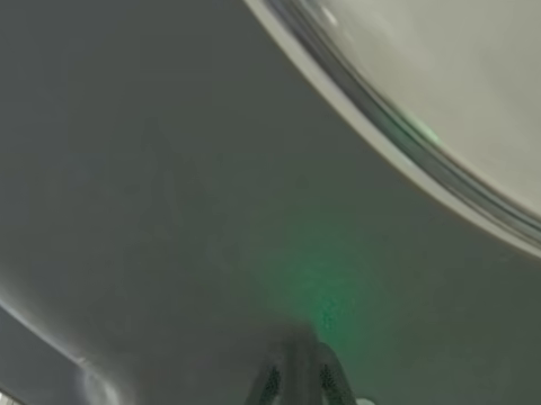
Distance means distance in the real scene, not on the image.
The distance separating the spot at (124, 341) and the spot at (180, 186) is roughly 3.1 centimetres.
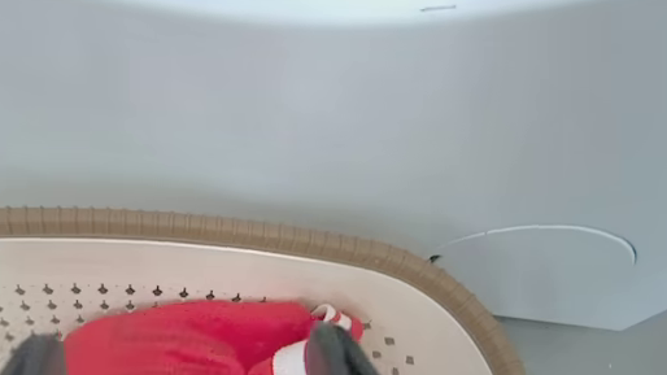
The distance separating the spot at (524, 313) and the spot at (72, 297) is roughly 27.3 centimetres.
